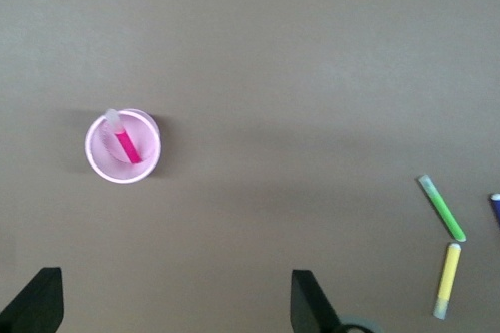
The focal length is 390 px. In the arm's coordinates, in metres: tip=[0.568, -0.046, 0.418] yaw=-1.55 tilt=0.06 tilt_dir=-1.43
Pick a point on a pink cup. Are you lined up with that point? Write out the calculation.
Pink cup: at (108, 158)
Going straight down, the gripper lands at: (178, 164)
Gap right in the image ~ -0.097 m
Gap up in the image ~ 0.015 m
Image right, in the arm's axes = (cos(yaw), sin(yaw)) = (cos(-1.55), sin(-1.55)) = (0.021, -1.000)
Image up, in the arm's axes = (-sin(yaw), cos(yaw)) = (1.000, 0.021)
Move = gap right * image right + gap up * image up = -0.097 * (0.021, -1.000) + 0.015 * (1.000, 0.021) = (0.013, 0.097) m
Goal = tip + move = (0.568, -0.046) + (0.013, 0.097) = (0.581, 0.051) m
Distance to move = sqrt(0.013**2 + 0.097**2) = 0.098 m
Lined up (within 0.02 m)? 0.098 >= 0.02, so no
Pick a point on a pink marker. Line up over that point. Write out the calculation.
Pink marker: at (112, 116)
Going straight down, the gripper lands at: (178, 164)
Gap right in the image ~ -0.076 m
Gap up in the image ~ 0.074 m
Image right, in the arm's axes = (cos(yaw), sin(yaw)) = (cos(-1.55), sin(-1.55)) = (0.021, -1.000)
Image up, in the arm's axes = (-sin(yaw), cos(yaw)) = (1.000, 0.021)
Move = gap right * image right + gap up * image up = -0.076 * (0.021, -1.000) + 0.074 * (1.000, 0.021) = (0.072, 0.078) m
Goal = tip + move = (0.568, -0.046) + (0.072, 0.078) = (0.640, 0.032) m
Distance to move = sqrt(0.072**2 + 0.078**2) = 0.106 m
Already lined up (within 0.02 m)? 0.106 >= 0.02, so no
